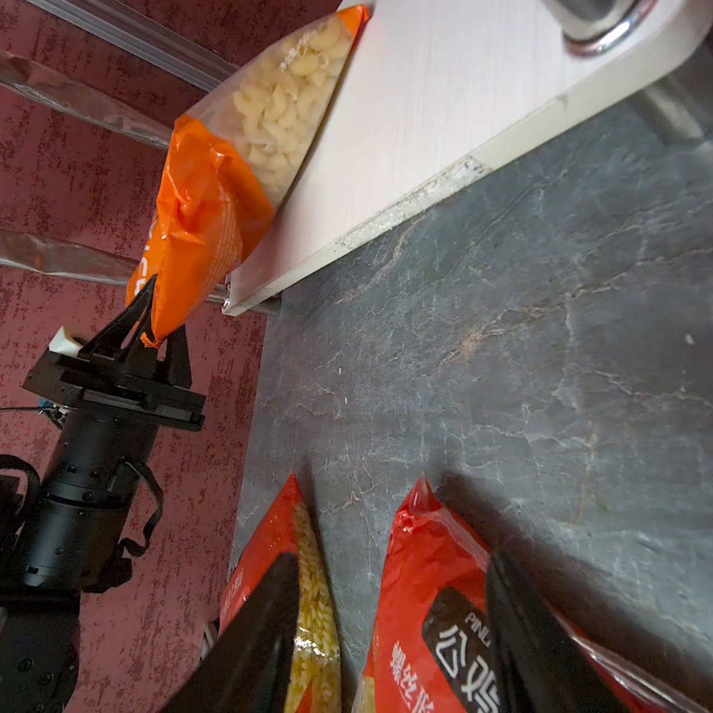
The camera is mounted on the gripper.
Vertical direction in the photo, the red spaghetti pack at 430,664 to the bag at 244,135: up.
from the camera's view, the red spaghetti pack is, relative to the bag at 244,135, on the right.
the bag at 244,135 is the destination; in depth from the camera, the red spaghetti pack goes farther
